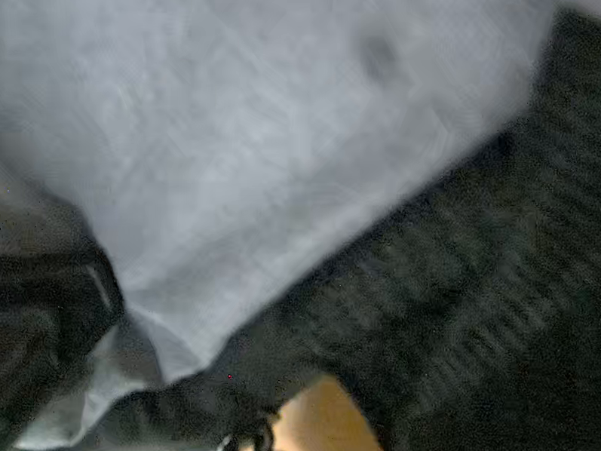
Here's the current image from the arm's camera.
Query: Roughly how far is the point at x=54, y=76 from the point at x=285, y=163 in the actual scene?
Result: 5.0 centimetres
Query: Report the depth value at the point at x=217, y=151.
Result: 7.3 centimetres
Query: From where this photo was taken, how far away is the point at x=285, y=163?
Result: 6.8 centimetres
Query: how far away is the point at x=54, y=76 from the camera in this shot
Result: 8.7 centimetres
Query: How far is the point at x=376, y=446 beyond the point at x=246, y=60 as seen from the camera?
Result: 2.9 centimetres
